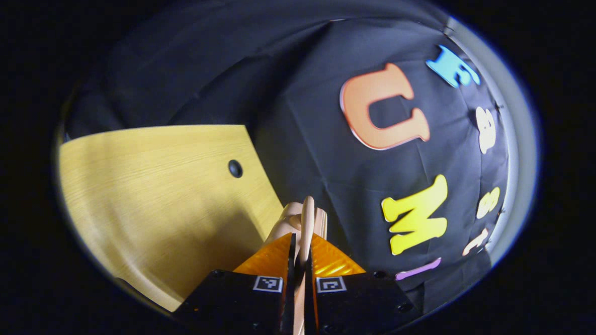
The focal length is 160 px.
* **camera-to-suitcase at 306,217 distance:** 0.118 m
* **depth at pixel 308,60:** 0.402 m
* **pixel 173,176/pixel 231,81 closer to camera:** Pixel 173,176
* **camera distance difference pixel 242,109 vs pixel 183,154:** 0.238 m
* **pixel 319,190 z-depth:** 0.512 m
